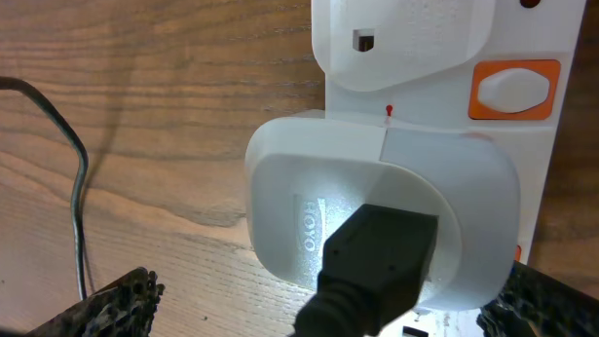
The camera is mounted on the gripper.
Euclidean distance the surface at (280, 221) to the surface at (191, 320) ... 168mm
distance from camera to the surface at (275, 109) ... 141mm
distance camera to the surface at (55, 98) ... 203mm
farther-by the surface at (451, 319) vs the surface at (406, 48) ... 21mm
the surface at (280, 221) depth value ... 83mm
the surface at (451, 319) distance from the surface at (55, 98) ... 251mm
